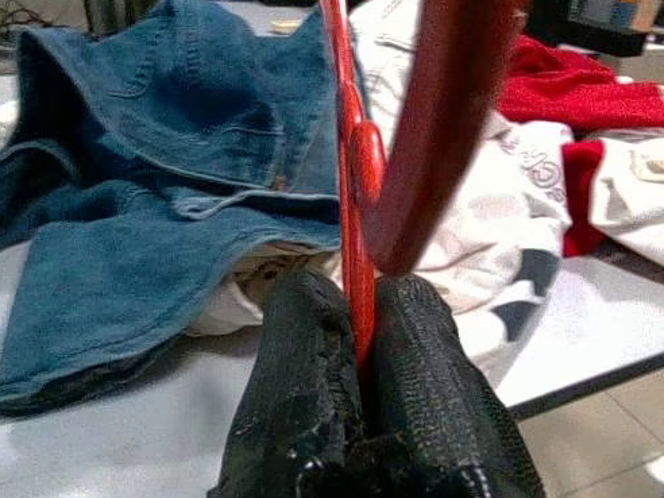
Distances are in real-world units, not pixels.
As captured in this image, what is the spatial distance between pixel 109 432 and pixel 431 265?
0.180m

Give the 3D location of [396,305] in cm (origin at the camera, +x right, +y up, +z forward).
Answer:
(0.9, -0.8, 7.6)

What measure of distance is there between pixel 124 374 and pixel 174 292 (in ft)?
0.183

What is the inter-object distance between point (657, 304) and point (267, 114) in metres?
0.282

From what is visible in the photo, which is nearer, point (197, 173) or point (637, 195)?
point (197, 173)

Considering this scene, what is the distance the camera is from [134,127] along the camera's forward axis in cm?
31.0

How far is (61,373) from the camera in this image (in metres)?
0.220

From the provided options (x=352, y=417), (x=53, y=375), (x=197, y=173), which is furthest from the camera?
(x=197, y=173)

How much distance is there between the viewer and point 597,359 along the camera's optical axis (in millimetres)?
312

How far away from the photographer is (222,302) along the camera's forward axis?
250 mm

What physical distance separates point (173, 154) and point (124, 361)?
12.1 cm

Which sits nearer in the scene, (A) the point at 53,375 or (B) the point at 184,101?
(A) the point at 53,375

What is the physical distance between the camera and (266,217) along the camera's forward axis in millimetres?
261

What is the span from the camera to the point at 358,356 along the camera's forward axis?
0.243ft

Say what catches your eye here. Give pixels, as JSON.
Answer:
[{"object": "red hanger", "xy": [351, 141]}]

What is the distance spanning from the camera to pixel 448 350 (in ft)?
0.224

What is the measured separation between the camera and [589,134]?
0.454m

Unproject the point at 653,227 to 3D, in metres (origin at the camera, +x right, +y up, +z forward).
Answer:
(0.225, 0.015, 0.388)
